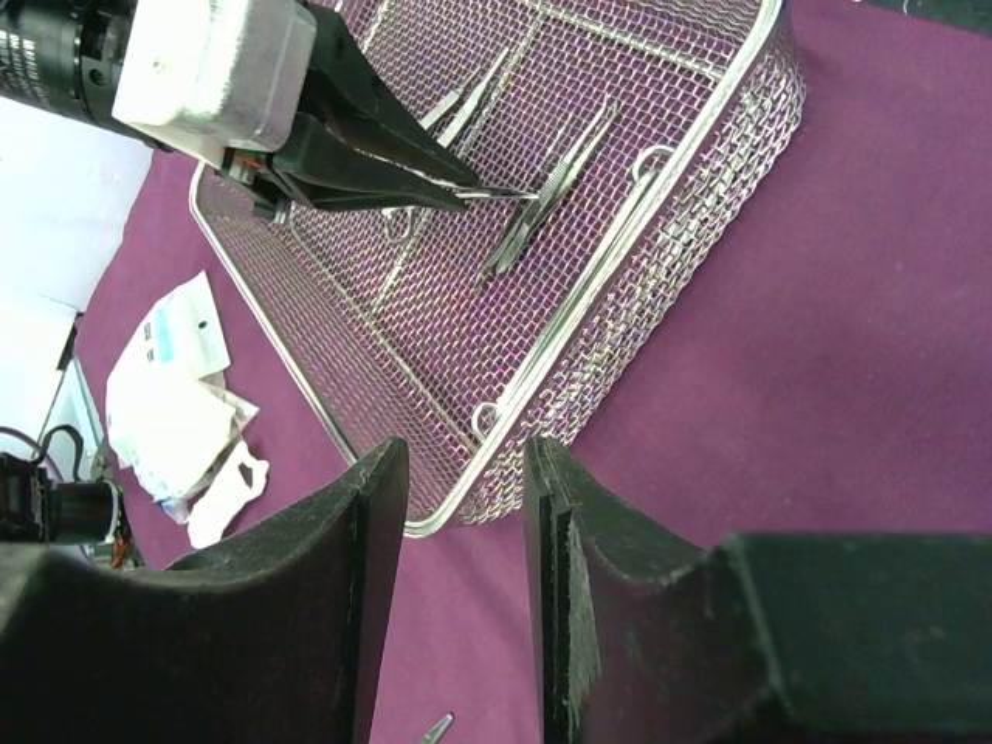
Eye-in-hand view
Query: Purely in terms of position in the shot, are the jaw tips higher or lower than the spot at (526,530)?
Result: The jaw tips are higher in the shot.
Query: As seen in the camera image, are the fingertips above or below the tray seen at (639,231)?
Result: The fingertips appear below the tray seen at (639,231) in the camera image.
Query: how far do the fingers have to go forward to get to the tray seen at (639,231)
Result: Roughly 0.082 metres ahead of the tips.
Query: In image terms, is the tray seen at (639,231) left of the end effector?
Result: no
